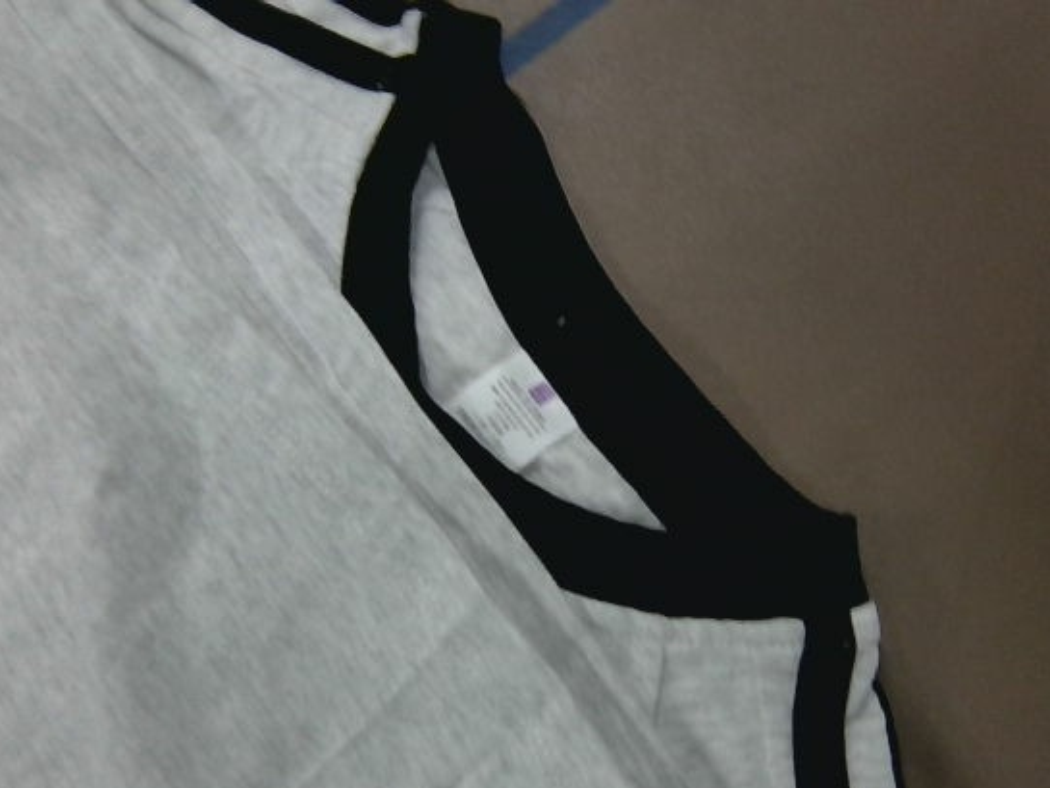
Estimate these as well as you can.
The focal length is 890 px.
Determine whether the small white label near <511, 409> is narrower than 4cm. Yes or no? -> yes
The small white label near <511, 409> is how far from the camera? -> 22.9cm
